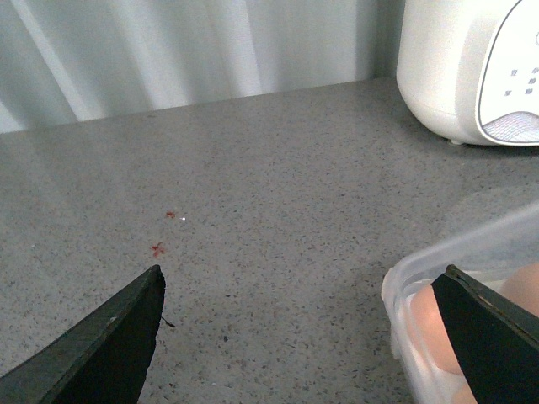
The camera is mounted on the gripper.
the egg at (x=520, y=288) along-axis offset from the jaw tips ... 4 centimetres
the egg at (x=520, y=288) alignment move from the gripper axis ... 11 centimetres right and 4 centimetres down
